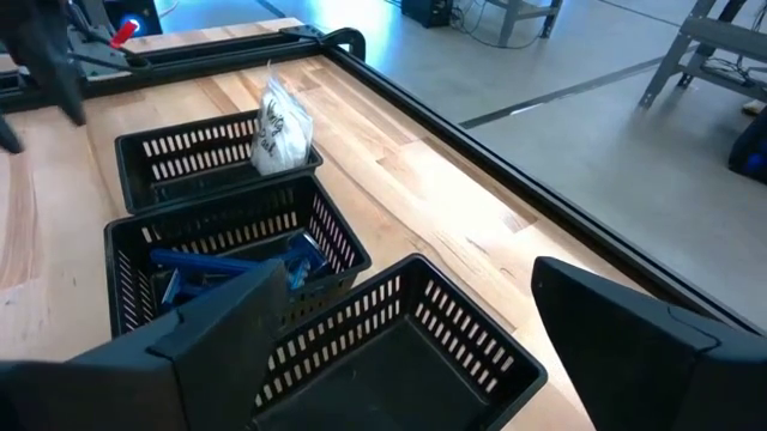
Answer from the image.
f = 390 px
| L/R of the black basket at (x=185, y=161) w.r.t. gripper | Left. |
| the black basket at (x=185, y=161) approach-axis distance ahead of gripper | 0.278 m. |
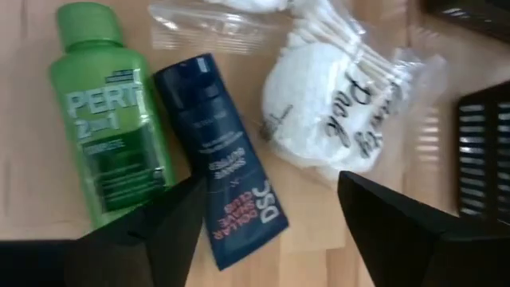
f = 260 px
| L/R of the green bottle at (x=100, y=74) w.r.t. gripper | Left. |
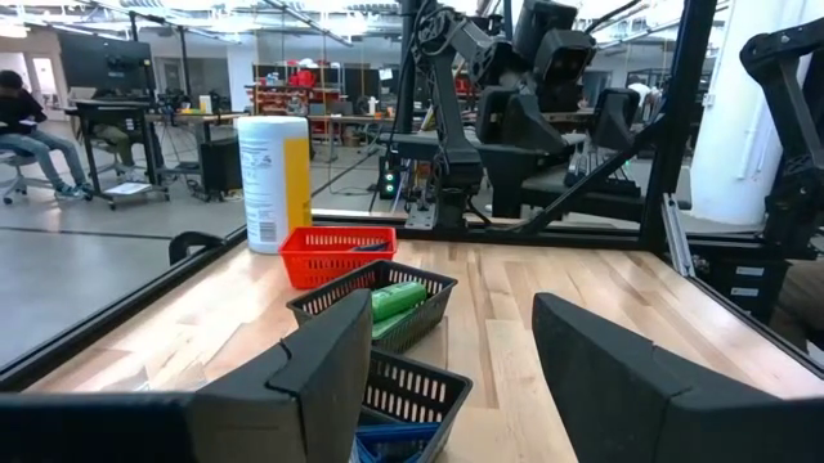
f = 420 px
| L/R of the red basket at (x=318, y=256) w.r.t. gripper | Left. |
